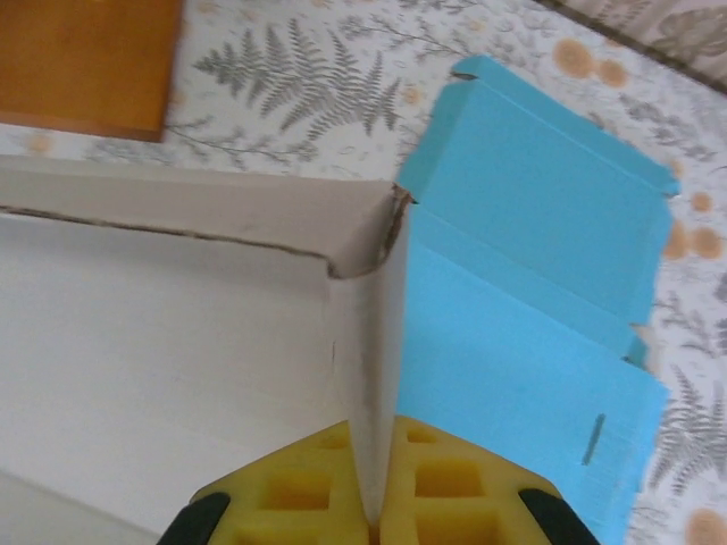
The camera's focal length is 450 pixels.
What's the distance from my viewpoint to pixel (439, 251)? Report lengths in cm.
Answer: 31.3 cm
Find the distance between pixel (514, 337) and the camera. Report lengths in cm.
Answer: 31.5 cm
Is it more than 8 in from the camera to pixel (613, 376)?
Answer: yes
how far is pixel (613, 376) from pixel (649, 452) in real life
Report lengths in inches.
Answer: 2.7 in
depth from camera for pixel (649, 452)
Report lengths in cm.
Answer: 33.7 cm
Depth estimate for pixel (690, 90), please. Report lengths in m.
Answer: 0.422 m
